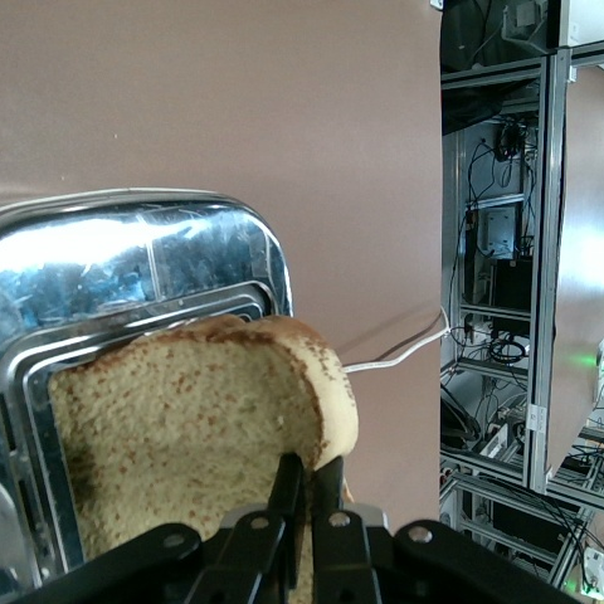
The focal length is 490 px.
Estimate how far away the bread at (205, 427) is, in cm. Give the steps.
True size ≈ 10.5 cm
Edges: (68, 465), (351, 388)
Size in pixels = sqrt((351 - 68)^2 + (465 - 388)^2) = 293 px
Distance from the camera = focal length * true size / size in pixels = 490 * 10.5 / 293 = 17.6 cm
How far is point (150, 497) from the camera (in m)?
0.169
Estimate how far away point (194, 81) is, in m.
0.388
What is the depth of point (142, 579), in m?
0.098
